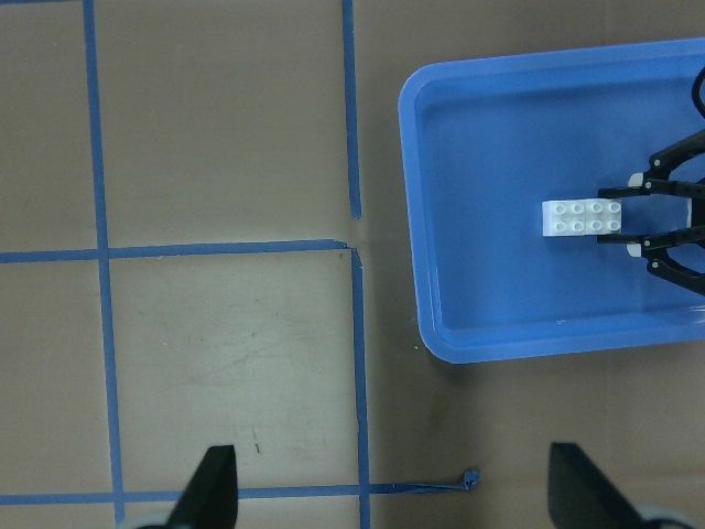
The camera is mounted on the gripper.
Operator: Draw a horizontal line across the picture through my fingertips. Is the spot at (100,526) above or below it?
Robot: below
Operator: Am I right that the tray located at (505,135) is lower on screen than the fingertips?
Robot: no
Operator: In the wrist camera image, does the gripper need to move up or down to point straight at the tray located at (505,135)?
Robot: up
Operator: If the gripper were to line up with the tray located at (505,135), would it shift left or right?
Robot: right
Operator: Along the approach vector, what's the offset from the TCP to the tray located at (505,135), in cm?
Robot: 33.7 cm
